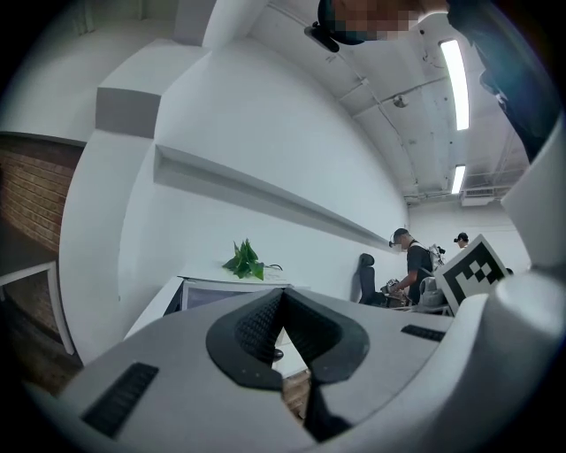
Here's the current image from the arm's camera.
1. Report the depth value at pixel (234, 287). Use mm.
348 mm
2. Where along the depth axis is pixel (285, 118), counting from the camera? Use mm.
833 mm
3. Which one's nearer, pixel (190, 226) or pixel (355, 175)?
pixel (190, 226)
4. How far away from the viewer does pixel (236, 172) sit? Use mm.
672 mm
5. Measure how far pixel (234, 287) and pixel (190, 226) are from each other. Use mm.
520 mm
6. How far away does pixel (226, 104) sit from the point where this was shot? Use mm.
606 mm
7. Could you estimate how far pixel (183, 185) is from the camera? Use mm.
641 mm
